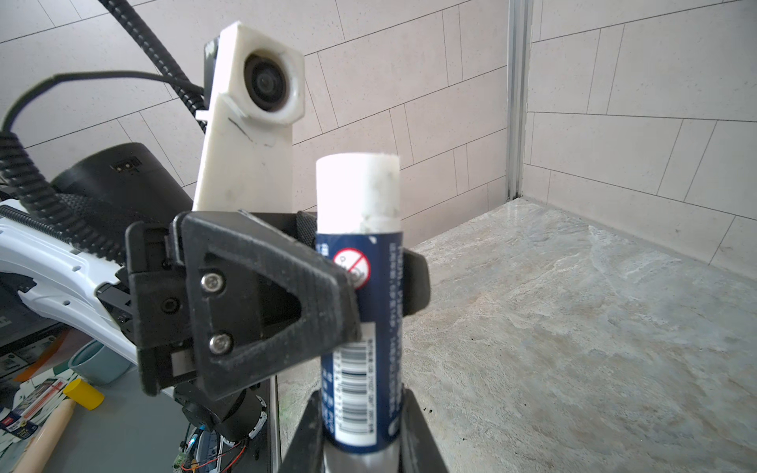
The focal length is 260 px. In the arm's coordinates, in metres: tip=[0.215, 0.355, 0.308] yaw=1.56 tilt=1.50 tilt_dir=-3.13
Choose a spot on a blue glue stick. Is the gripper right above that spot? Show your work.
Blue glue stick: at (360, 287)
Going straight down, the gripper lands at: (361, 407)
Error right in the picture ≈ 0.013 m
Error up in the picture ≈ -0.001 m
Picture right, in the arm's axes = (cos(yaw), sin(yaw)) = (cos(1.56), sin(1.56)) = (0.011, 1.000)
Picture up, in the arm's axes = (-sin(yaw), cos(yaw)) = (-1.000, 0.011)
Move = error right × picture right + error up × picture up = 0.013 × (0.011, 1.000) + (-0.001) × (-1.000, 0.011) = (0.001, 0.013) m
Goal = tip + move = (0.215, 0.355) + (0.001, 0.013) = (0.216, 0.368) m
Distance to move = √(0.001² + 0.013²) = 0.013 m
Lined up (within 0.02 m)? 0.013 < 0.02, so yes
